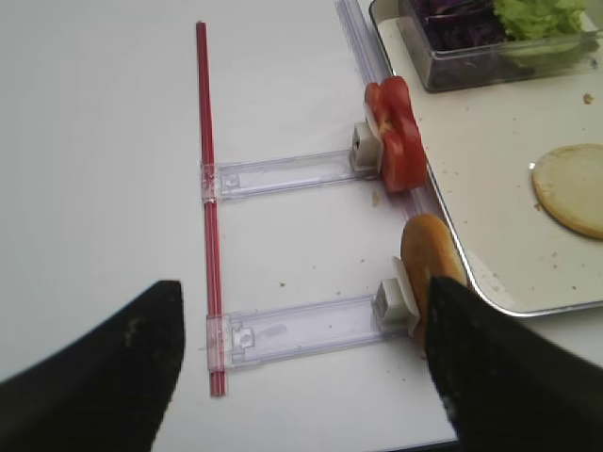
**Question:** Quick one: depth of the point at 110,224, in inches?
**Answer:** Around 15.1 in.

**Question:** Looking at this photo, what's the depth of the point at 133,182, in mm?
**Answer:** That's 406 mm.

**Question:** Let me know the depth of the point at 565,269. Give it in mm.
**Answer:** Depth: 348 mm.

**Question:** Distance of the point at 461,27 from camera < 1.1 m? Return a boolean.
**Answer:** true

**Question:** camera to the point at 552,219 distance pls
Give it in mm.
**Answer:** The point at 552,219 sits about 371 mm away.

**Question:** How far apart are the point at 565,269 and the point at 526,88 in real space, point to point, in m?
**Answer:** About 0.191 m apart.

